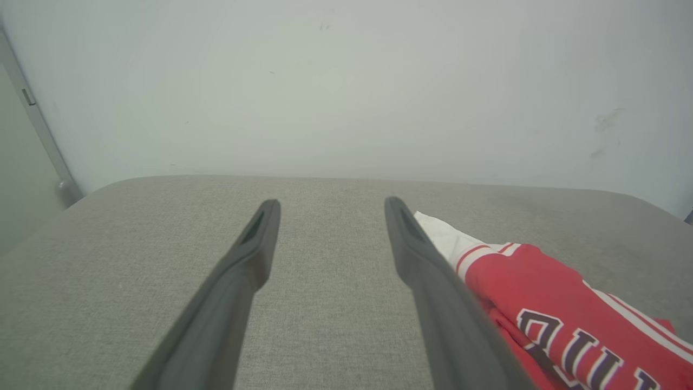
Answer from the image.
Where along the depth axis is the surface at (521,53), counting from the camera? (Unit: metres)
About 0.570 m from the camera.
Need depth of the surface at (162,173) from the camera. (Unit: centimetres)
That's 68.1 cm.
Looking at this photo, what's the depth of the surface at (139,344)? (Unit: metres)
Estimated at 0.218 m.
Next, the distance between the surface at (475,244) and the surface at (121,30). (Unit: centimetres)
I'd say 74.5 cm.
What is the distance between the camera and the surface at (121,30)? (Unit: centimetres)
Somewhere near 51.7 cm.
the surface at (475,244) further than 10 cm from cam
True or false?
true
